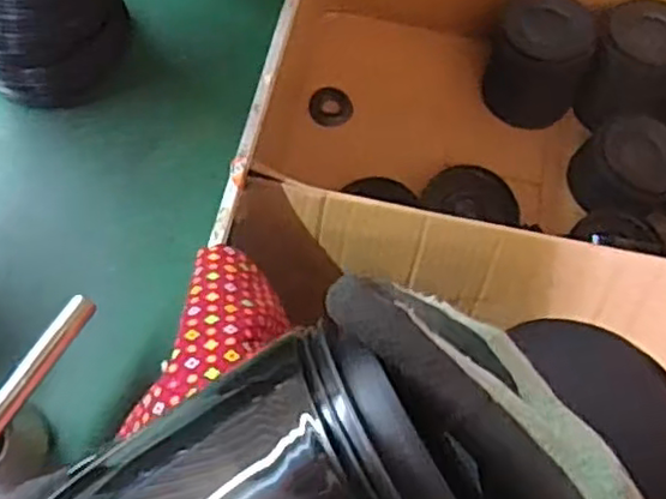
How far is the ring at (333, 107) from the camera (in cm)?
105.8
